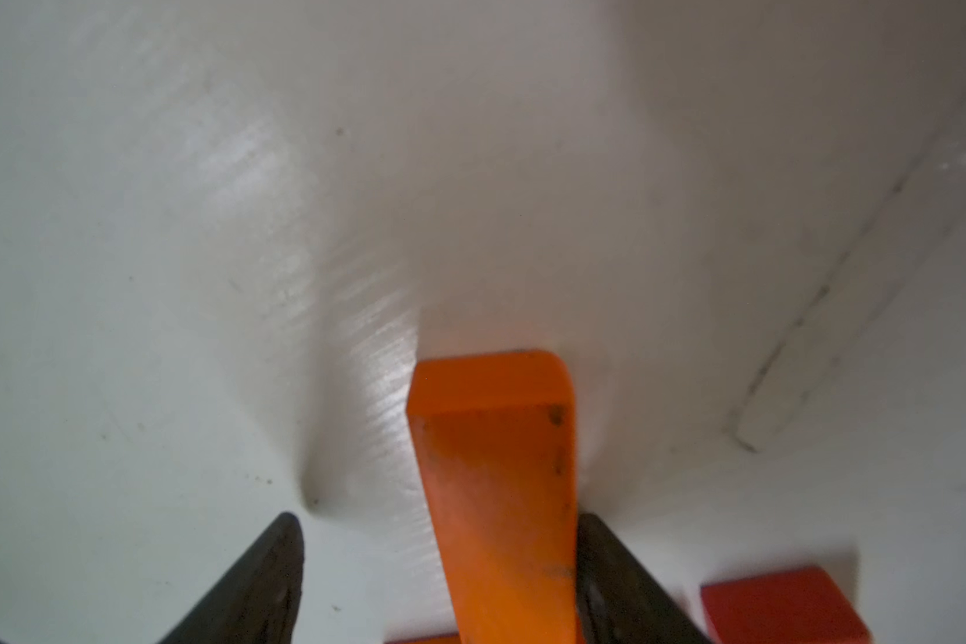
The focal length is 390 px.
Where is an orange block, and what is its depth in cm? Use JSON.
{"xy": [492, 406], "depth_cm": 6.4}
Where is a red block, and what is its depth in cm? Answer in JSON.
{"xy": [783, 617], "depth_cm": 9.2}
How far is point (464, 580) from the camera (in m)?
0.08
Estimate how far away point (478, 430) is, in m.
0.07
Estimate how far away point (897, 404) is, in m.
0.07
